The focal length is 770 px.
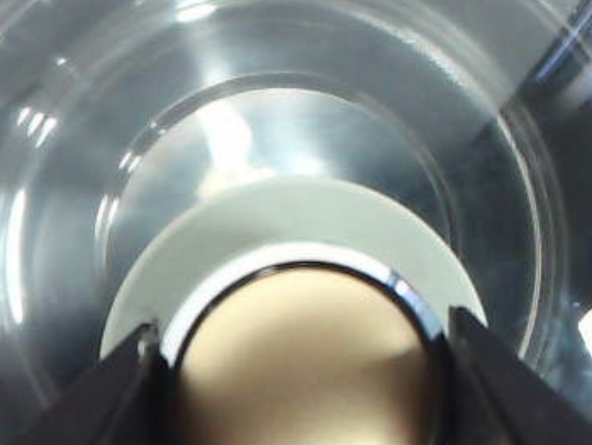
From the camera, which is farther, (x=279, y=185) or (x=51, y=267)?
(x=51, y=267)

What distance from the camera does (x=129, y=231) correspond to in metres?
0.29

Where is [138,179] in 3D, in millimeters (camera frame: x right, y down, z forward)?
(-58, -16, 286)

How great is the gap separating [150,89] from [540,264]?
0.15 meters

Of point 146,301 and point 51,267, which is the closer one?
point 146,301

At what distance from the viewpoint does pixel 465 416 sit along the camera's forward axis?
0.339 ft

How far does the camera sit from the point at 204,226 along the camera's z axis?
0.13m

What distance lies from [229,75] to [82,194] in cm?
6.8

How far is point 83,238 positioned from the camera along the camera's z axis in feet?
0.91

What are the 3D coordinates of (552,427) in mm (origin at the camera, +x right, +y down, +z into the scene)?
(28, 22, 86)

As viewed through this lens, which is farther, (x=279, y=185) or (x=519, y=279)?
(x=519, y=279)

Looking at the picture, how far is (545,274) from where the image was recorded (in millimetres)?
277

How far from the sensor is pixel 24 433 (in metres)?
0.09

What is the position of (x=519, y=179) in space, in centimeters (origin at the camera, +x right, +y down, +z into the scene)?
(8.2, -1.6, 27.9)

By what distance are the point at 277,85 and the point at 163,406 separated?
196 millimetres

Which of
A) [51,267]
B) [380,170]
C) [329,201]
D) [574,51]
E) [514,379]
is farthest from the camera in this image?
[380,170]

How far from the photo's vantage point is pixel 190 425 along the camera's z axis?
0.11 metres

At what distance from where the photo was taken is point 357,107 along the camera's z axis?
0.29 metres

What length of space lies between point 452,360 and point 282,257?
27mm

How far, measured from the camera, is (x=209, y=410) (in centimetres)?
10.6

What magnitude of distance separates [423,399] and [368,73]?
0.634 feet

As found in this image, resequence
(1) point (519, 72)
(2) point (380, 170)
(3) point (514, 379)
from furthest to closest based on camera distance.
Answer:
(2) point (380, 170) > (1) point (519, 72) > (3) point (514, 379)

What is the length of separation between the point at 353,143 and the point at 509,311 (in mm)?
86
